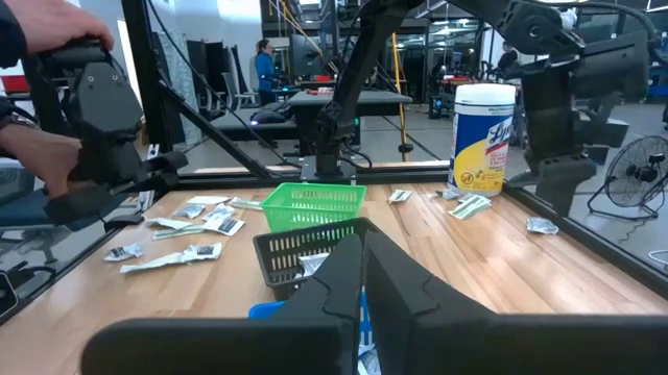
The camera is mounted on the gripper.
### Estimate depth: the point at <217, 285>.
The depth is 42 centimetres.

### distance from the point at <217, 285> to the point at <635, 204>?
Close to 251 centimetres.

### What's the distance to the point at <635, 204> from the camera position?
Estimated at 200 centimetres.

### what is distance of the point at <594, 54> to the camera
Depth: 41 centimetres.

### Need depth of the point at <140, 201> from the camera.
About 67 centimetres from the camera.

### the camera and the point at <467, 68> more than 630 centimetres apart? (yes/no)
no

